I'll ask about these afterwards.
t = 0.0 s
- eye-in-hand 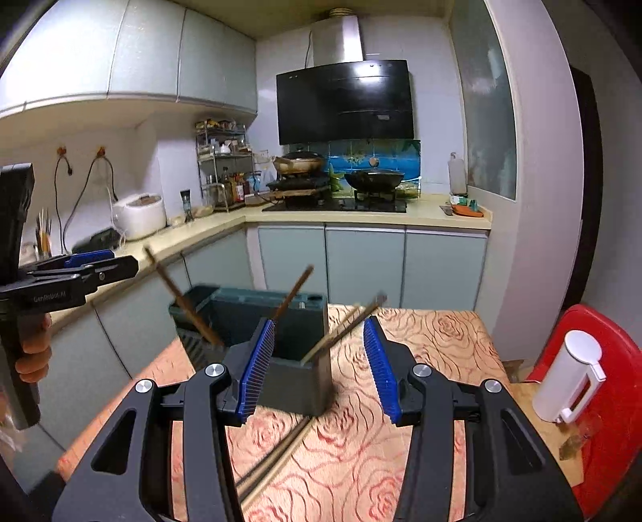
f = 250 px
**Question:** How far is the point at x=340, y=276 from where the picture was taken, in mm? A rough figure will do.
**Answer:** 1193 mm

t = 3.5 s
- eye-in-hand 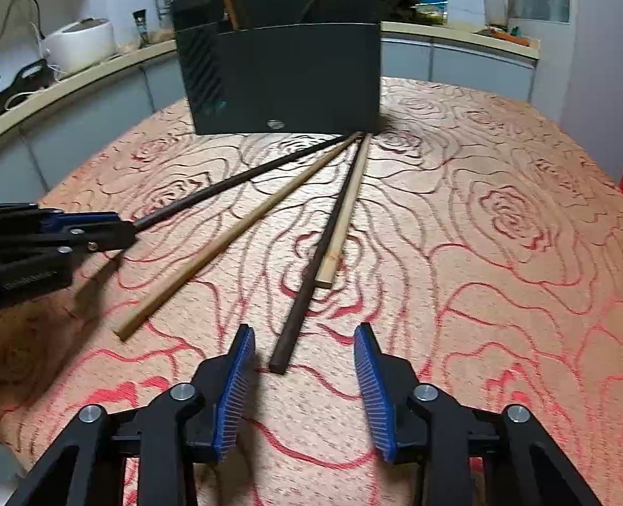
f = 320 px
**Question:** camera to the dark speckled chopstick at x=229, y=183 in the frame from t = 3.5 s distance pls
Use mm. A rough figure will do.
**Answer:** 234 mm

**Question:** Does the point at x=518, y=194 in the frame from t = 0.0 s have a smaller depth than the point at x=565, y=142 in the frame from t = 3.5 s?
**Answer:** no

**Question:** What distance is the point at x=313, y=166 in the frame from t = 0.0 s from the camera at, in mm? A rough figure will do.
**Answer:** 1265 mm

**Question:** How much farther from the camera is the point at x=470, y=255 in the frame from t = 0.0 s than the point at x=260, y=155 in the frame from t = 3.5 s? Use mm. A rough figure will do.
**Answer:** 667 mm

